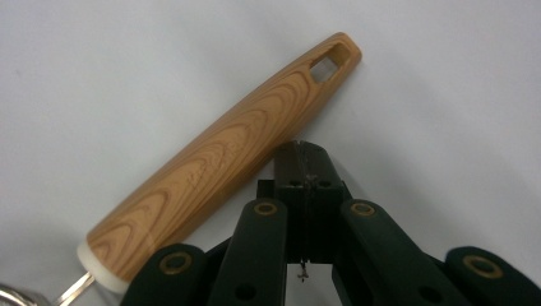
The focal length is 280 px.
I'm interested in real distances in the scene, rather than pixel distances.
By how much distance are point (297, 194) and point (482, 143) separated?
10.0 centimetres

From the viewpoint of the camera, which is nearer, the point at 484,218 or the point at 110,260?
the point at 110,260

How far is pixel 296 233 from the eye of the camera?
0.243 ft

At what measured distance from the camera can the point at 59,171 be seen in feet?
0.358

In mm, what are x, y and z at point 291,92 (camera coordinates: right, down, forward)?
(8, -24, 109)

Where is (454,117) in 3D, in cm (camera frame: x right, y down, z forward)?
(8.2, -1.5, 12.2)

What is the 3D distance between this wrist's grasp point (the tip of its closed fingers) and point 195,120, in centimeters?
4.5

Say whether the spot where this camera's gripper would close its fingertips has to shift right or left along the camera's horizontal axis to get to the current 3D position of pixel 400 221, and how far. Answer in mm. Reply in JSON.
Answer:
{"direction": "right", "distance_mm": 44}

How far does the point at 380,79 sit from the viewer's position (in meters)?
0.124

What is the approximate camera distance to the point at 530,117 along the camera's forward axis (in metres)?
0.124

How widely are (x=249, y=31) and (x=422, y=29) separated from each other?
0.082 metres

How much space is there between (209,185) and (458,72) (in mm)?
122

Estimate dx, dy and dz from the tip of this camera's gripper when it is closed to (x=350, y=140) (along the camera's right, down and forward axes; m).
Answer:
(0.025, -0.012, 0.006)

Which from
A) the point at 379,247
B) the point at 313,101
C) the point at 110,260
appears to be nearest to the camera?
the point at 379,247

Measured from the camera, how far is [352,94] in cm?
12.2

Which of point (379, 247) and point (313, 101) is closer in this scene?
point (379, 247)

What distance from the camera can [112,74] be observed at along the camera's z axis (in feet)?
0.386

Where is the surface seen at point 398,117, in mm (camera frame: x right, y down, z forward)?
(56, -15, 121)

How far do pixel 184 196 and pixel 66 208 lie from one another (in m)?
0.049

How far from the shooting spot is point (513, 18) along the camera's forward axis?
134mm

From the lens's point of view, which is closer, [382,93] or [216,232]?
[216,232]

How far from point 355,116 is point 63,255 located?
0.128 metres

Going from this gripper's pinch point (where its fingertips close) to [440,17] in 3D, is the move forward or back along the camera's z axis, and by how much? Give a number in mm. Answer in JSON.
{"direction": "forward", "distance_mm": 19}

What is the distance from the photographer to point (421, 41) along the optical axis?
0.129 meters

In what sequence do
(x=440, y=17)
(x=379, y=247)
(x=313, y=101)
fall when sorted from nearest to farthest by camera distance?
(x=379, y=247) → (x=313, y=101) → (x=440, y=17)

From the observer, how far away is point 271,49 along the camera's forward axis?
0.406 ft

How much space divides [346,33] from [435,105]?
0.168ft
